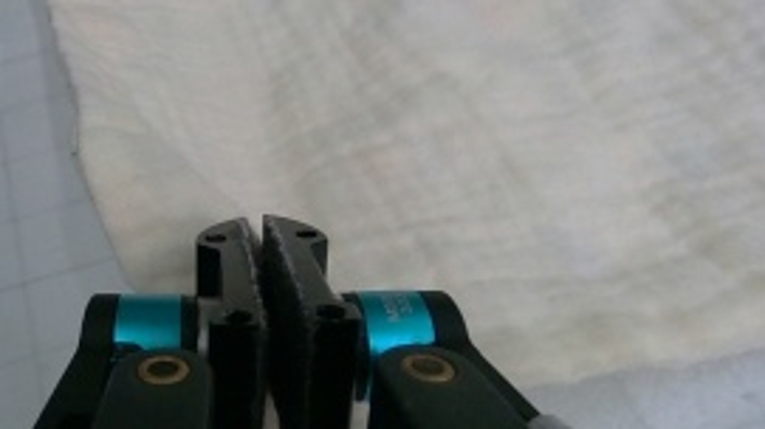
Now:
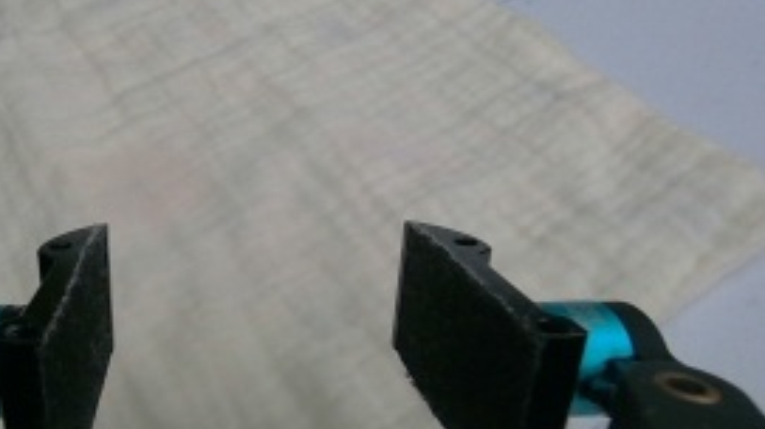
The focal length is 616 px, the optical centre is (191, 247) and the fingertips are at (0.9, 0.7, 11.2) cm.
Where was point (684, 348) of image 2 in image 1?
out of view
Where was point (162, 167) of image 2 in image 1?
out of view
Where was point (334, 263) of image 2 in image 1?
[707, 109]
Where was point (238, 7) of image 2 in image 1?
out of view
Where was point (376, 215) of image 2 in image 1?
[763, 66]
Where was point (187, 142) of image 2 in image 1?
out of view
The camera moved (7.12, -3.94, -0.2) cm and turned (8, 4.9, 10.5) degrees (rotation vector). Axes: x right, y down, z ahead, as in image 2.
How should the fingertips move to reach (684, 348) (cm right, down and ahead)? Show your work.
In image 1: out of view, so can't triangulate
Depth by eye ≈ 14.6 cm
Right of the camera = (x - centre x) * depth / focal length = (684 - 191) * 14.6 / 616 = 11.7 cm
Down from the camera = (y - centre y) * depth / focal length = (348 - 247) * 14.6 / 616 = 2.4 cm
Offset = (right, down, depth) - fingertips = (11.7, 2.4, 14.6) - (0.9, 0.7, 11.2) = (10.8, 1.7, 3.4) cm
If I closed now, would that point be between the fingertips? no
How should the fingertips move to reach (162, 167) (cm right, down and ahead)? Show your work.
In image 1: out of view, so can't triangulate
Depth by eye ≈ 20.4 cm
Right of the camera = (x - centre x) * depth / focal length = (162 - 191) * 20.4 / 616 = -1.0 cm
Down from the camera = (y - centre y) * depth / focal length = (167 - 247) * 20.4 / 616 = -2.6 cm
Offset = (right, down, depth) - fingertips = (-1.0, -2.6, 20.4) - (0.9, 0.7, 11.2) = (-1.9, -3.3, 9.2) cm
If I closed now, would that point be between the fingertips? no
